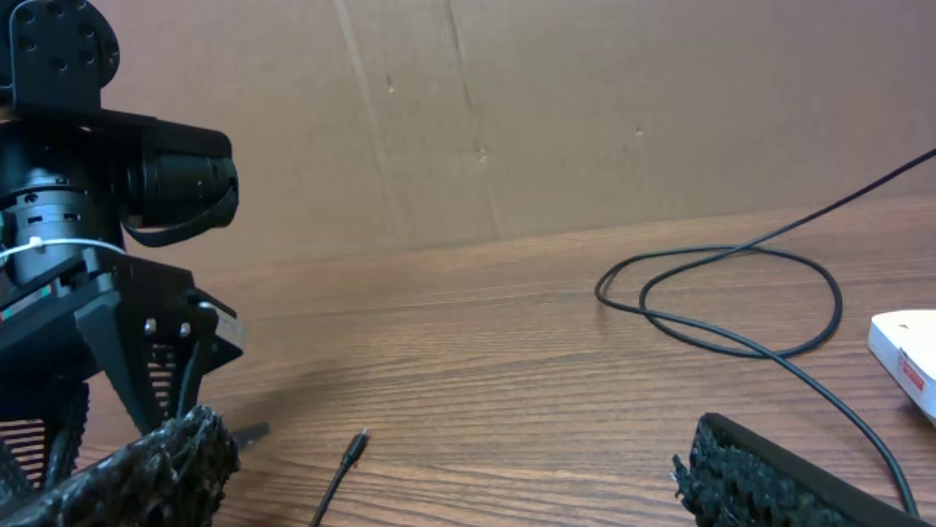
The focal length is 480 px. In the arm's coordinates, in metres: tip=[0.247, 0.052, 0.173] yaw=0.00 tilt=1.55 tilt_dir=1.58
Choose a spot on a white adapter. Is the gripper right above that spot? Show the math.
White adapter: pixel (901, 338)
Where the gripper would land: below the picture
Offset right in the picture ~ 0.236 m
Offset up in the picture ~ 0.167 m
Picture right, in the arm's axes = (cos(yaw), sin(yaw)) = (cos(0.00), sin(0.00)) = (1.000, 0.000)
Picture up, in the arm's axes = (-sin(yaw), cos(yaw)) = (0.000, 1.000)
Move = offset right * picture right + offset up * picture up = 0.236 * (1.000, 0.000) + 0.167 * (0.000, 1.000) = (0.236, 0.167) m
Goal = tip + move = (0.247, 0.052) + (0.236, 0.167) = (0.483, 0.219) m
Distance to move = sqrt(0.236**2 + 0.167**2) = 0.289 m
Lined up (within 0.02 m)? 0.289 >= 0.02, so no
